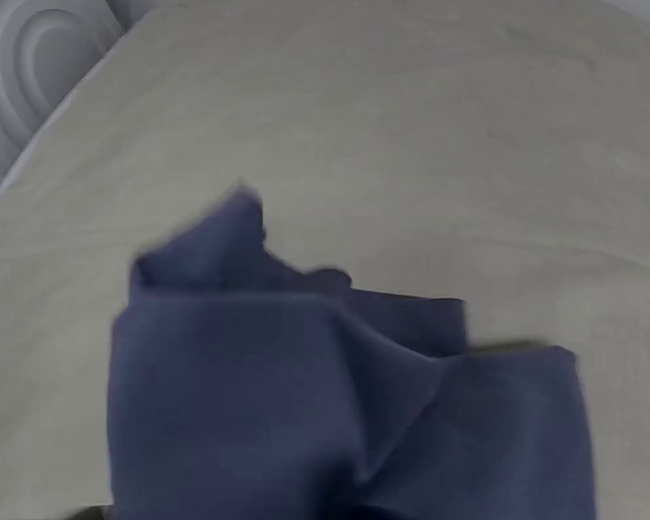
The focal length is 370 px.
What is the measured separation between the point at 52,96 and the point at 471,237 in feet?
2.360

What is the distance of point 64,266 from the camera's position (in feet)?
0.753

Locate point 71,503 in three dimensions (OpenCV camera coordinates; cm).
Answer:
(-13.3, 13.1, 13.8)

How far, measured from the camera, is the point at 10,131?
0.449 m

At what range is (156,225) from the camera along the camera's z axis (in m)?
0.239

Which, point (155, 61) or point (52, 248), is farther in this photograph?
point (155, 61)

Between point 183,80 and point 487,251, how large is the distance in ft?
1.069

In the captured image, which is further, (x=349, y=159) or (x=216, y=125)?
(x=216, y=125)

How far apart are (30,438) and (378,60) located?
41.4cm

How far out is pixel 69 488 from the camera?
0.468ft

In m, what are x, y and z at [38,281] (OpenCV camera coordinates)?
(-0.213, 0.007, 0.225)

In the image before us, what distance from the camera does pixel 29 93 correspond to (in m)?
0.482

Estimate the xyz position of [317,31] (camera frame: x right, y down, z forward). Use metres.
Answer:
(0.008, -0.256, 0.381)

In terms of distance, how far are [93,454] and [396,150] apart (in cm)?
27.1

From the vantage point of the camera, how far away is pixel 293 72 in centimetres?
32.9

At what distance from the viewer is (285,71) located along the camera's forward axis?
1.090 ft

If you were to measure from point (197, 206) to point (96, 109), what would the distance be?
242 mm

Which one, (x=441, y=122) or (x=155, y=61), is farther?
(x=155, y=61)

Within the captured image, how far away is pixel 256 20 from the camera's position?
423mm

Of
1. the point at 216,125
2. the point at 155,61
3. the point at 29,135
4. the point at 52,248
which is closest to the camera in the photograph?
the point at 52,248

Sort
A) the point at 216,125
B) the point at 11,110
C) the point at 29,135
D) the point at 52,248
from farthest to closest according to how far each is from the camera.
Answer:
the point at 29,135
the point at 11,110
the point at 216,125
the point at 52,248

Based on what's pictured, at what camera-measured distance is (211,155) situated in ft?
0.896

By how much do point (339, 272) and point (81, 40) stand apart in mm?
800
